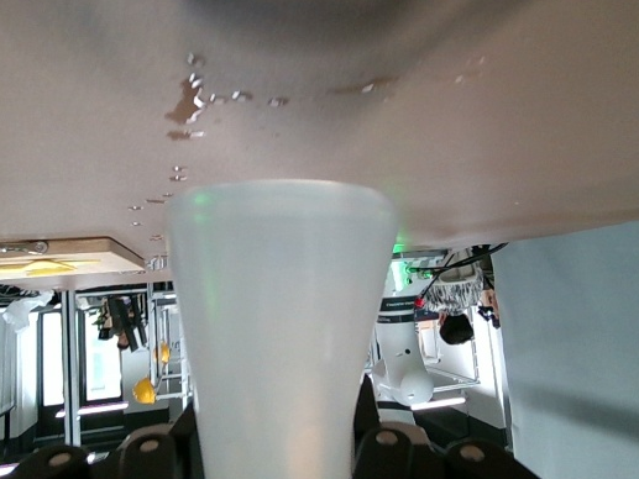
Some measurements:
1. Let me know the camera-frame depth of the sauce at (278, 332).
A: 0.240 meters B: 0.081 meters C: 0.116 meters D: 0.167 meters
C
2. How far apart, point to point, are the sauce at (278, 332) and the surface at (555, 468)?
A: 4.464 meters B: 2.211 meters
B
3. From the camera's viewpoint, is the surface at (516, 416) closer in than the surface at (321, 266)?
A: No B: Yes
A
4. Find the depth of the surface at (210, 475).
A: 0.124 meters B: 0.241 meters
A
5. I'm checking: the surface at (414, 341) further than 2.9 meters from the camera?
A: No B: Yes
A
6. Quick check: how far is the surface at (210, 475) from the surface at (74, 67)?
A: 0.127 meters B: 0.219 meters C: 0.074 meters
A
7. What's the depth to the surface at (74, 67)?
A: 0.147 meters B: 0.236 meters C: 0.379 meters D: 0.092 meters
A
